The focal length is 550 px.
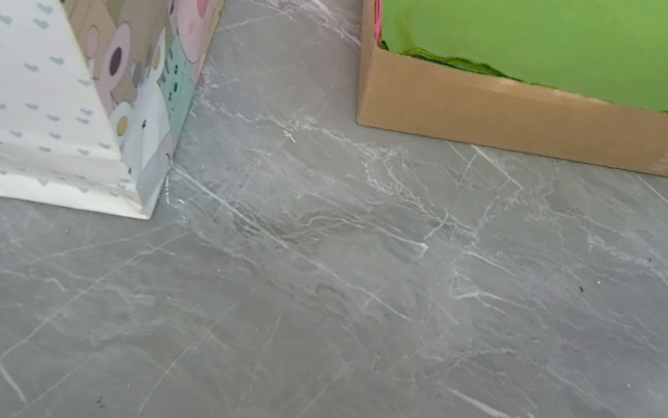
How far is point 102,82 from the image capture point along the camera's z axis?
18.9cm

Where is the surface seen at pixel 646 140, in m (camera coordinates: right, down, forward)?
(0.177, -0.037, 0.280)

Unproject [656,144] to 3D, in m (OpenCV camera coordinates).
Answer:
(0.184, -0.035, 0.281)

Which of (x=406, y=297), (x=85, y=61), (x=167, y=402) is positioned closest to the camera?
(x=85, y=61)

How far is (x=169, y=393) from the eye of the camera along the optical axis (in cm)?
24.2

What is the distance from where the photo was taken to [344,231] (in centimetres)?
27.7

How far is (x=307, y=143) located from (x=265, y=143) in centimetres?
2.0

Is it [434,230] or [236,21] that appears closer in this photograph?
[434,230]

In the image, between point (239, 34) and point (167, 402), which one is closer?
point (167, 402)

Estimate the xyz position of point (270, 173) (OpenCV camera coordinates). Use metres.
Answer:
(-0.028, -0.016, 0.285)

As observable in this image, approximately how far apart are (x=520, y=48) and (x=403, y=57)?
7.1cm

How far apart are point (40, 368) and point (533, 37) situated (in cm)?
26.2

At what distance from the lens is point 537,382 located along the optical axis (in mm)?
254

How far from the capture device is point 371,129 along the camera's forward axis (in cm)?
30.2

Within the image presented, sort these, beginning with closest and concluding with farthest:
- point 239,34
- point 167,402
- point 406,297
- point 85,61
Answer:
1. point 85,61
2. point 167,402
3. point 406,297
4. point 239,34

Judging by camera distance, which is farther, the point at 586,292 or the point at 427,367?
the point at 586,292

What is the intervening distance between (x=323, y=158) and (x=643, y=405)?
0.666 ft

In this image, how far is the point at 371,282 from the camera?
0.267m

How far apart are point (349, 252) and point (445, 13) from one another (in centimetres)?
12.4

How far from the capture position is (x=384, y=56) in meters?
0.254

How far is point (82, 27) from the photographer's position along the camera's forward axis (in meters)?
0.170

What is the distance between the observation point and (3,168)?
242mm

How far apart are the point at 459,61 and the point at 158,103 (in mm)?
131
